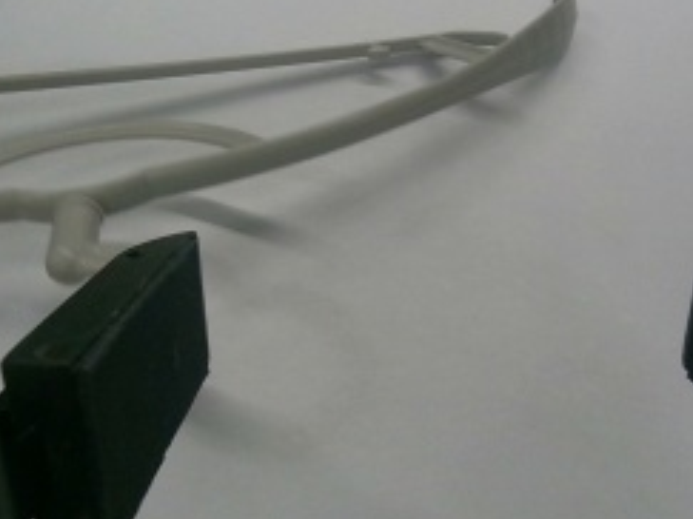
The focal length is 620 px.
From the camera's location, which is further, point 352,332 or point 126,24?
point 126,24

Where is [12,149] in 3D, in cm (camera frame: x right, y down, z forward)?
(-14.8, -4.9, 28.3)

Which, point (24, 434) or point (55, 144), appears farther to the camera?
point (55, 144)

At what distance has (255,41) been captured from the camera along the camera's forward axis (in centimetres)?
31.3

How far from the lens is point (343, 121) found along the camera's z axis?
10.64 inches

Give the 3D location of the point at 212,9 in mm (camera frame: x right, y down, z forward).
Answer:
(-71, -134, 332)

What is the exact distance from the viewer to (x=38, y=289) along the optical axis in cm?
23.6

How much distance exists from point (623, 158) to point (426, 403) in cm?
13.2

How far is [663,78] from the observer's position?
267 millimetres

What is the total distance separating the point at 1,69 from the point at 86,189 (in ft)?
0.367

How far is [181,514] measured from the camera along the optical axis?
0.601 ft

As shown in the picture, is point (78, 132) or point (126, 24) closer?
point (78, 132)

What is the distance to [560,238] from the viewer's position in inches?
8.84

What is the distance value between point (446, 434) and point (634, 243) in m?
0.100

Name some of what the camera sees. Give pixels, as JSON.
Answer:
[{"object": "hanger", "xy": [326, 135]}]

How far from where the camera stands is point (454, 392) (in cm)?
19.5

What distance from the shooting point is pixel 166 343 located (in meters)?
0.085

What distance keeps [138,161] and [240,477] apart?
0.147 m
